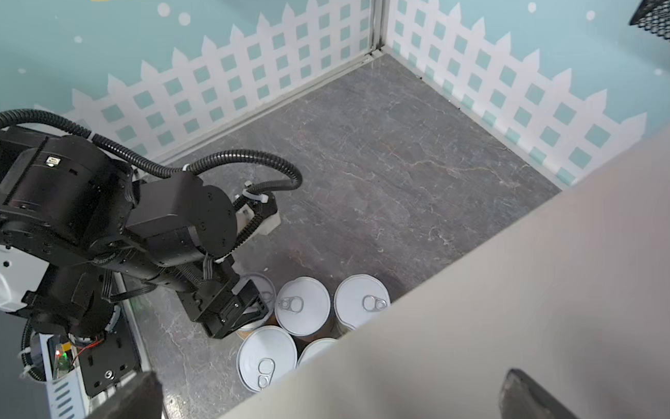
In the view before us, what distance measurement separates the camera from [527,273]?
176 millimetres

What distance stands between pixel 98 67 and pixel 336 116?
0.440m

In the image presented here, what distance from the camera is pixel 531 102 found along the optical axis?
636 millimetres

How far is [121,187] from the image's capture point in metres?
0.280

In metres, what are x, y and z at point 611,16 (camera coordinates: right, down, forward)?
(0.385, -0.252, 0.478)

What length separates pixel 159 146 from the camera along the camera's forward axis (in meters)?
0.750

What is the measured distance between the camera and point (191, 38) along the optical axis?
63.8 centimetres

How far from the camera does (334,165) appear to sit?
67.0cm

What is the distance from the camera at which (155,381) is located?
95mm

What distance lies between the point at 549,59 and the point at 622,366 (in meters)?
0.566

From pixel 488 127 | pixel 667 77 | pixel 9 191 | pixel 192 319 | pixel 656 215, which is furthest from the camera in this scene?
pixel 488 127

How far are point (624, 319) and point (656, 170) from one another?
0.099 meters

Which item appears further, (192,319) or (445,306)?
(192,319)

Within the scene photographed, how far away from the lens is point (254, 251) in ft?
1.902

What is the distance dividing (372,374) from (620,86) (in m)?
0.588

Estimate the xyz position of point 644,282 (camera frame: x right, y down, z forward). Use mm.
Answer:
(151, 33, 172)

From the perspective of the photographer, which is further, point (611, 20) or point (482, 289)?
point (611, 20)

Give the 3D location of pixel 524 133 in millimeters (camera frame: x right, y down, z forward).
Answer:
(371, -141, 680)

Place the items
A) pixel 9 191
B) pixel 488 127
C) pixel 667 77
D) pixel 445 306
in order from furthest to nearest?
1. pixel 488 127
2. pixel 667 77
3. pixel 9 191
4. pixel 445 306

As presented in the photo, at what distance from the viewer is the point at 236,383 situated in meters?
0.479

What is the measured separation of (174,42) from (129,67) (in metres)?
0.088

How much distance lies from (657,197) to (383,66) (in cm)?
70.5

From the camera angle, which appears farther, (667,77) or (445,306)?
(667,77)
